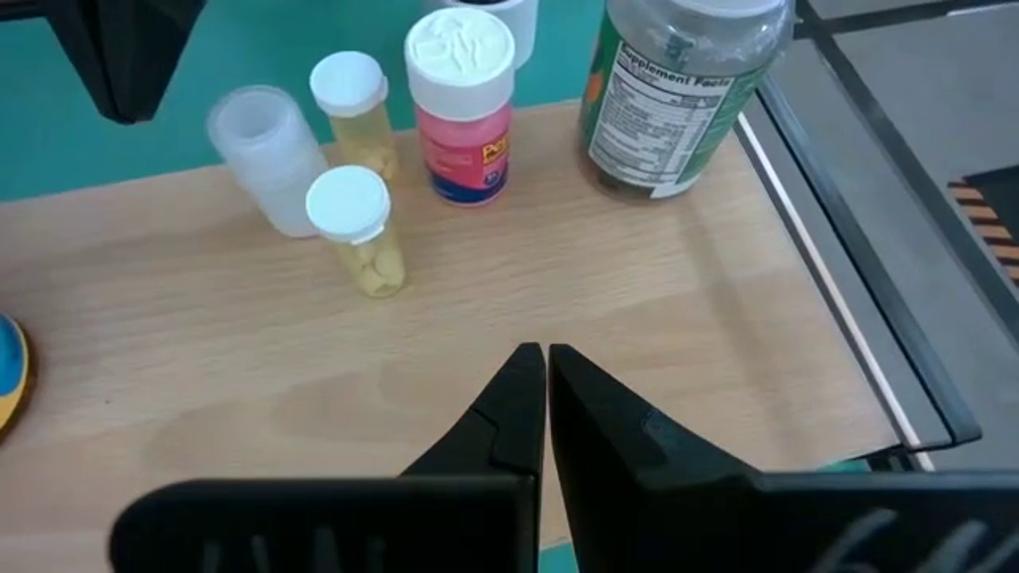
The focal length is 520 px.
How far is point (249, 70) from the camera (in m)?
0.45
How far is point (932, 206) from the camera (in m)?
1.38
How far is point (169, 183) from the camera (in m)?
0.24
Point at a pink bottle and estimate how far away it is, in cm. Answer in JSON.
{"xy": [457, 46], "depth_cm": 17.6}
